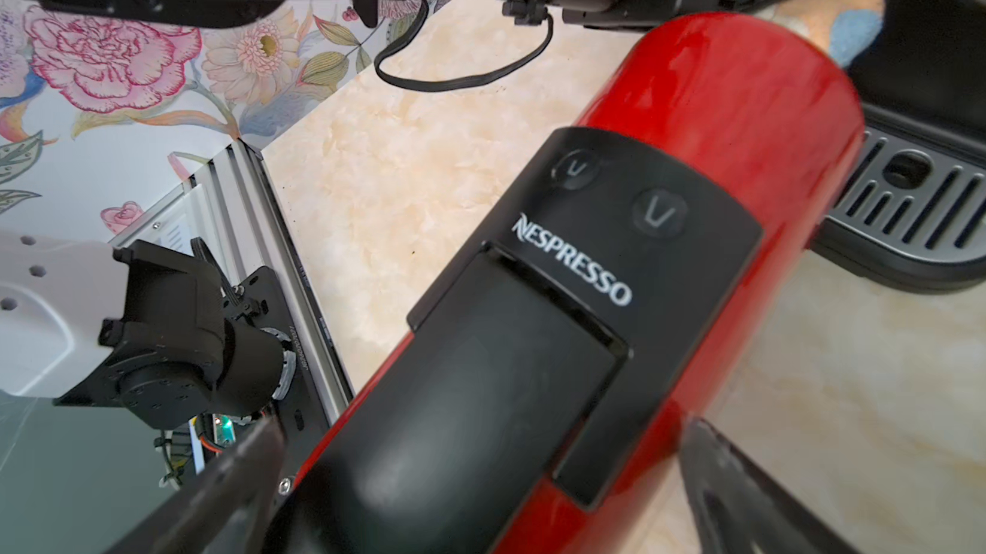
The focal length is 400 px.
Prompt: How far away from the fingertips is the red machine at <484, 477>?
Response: From the end effector fingertips to the red machine at <484, 477> it is 0.5 inches.

